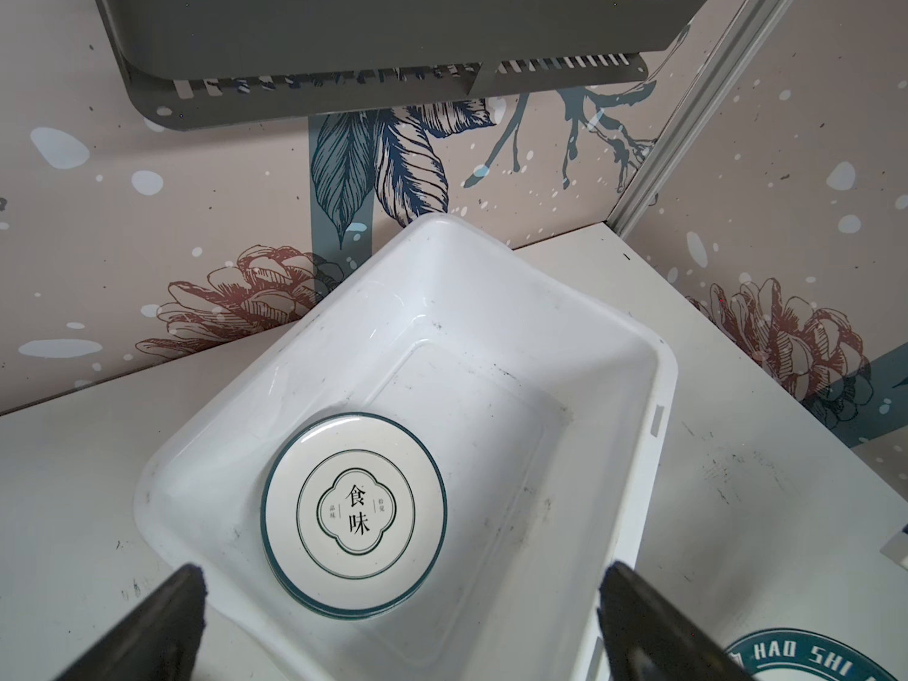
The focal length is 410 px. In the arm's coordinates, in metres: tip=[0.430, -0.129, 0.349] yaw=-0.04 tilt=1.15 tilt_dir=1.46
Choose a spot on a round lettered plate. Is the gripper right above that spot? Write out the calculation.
Round lettered plate: pixel (352, 497)
Going straight down, the gripper lands at: (339, 672)
Offset right in the image ≈ 0.002 m
Offset up in the image ≈ 0.133 m
Image right, in the arm's axes = (cos(yaw), sin(yaw)) = (cos(-0.04), sin(-0.04)) = (0.999, -0.040)
Image up, in the arm's axes = (-sin(yaw), cos(yaw)) = (0.040, 0.999)
Move = offset right · image right + offset up · image up = 0.002 · (0.999, -0.040) + 0.133 · (0.040, 0.999) = (0.007, 0.133) m
Goal = tip + move = (0.430, -0.129) + (0.007, 0.133) = (0.437, 0.004) m
Distance to move = √(0.007² + 0.133²) = 0.133 m
Lined up (within 0.02 m)? 0.133 ≥ 0.02, so no
